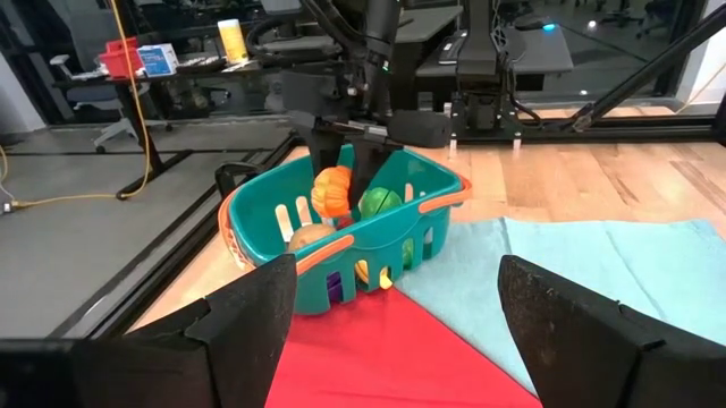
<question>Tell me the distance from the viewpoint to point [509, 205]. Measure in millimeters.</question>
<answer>479 mm</answer>
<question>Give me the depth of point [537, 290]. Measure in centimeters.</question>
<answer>8.5 cm</answer>
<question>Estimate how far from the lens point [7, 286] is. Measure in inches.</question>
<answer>72.3 in</answer>
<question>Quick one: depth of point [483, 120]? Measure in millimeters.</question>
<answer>636 mm</answer>
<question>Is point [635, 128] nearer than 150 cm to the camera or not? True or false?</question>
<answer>True</answer>
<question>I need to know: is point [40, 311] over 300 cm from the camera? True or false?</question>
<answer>False</answer>
